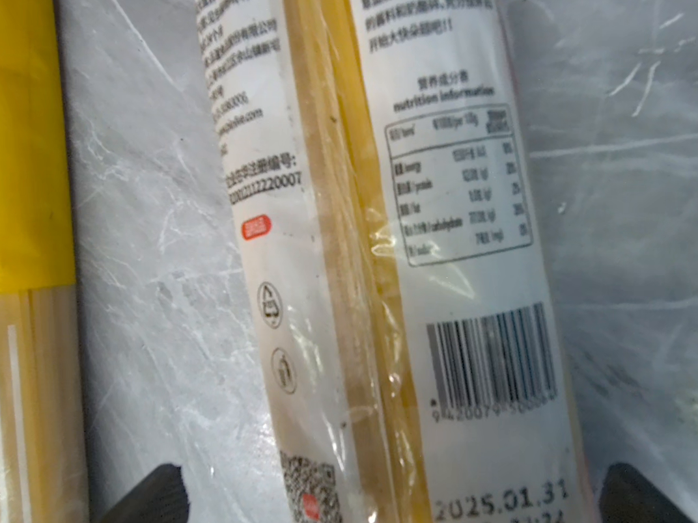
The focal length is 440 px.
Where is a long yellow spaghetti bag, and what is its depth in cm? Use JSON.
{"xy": [351, 41], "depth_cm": 9.9}
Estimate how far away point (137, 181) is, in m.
0.16
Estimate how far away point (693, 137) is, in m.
0.11
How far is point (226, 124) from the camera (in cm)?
11.0
